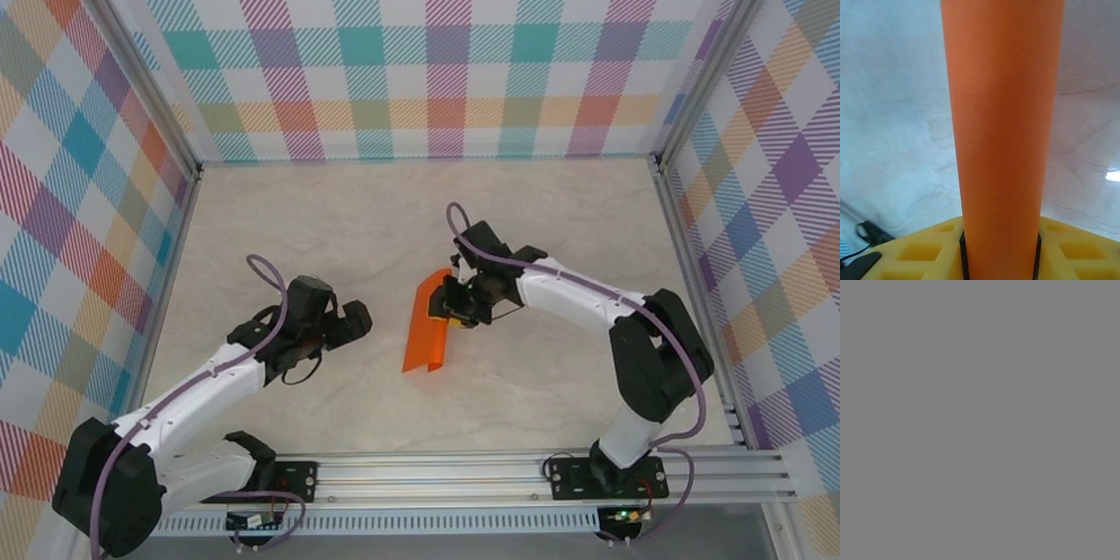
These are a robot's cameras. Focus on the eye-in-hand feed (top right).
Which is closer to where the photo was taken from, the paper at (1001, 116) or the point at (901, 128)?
The paper at (1001, 116)

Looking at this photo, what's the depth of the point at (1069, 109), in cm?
About 14.2 cm

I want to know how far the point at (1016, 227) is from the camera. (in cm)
About 6.4 cm

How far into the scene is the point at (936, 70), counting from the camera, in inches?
About 8.1 in

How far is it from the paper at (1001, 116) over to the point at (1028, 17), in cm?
About 2.1 cm

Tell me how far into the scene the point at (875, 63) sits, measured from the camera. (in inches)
About 10.3 in

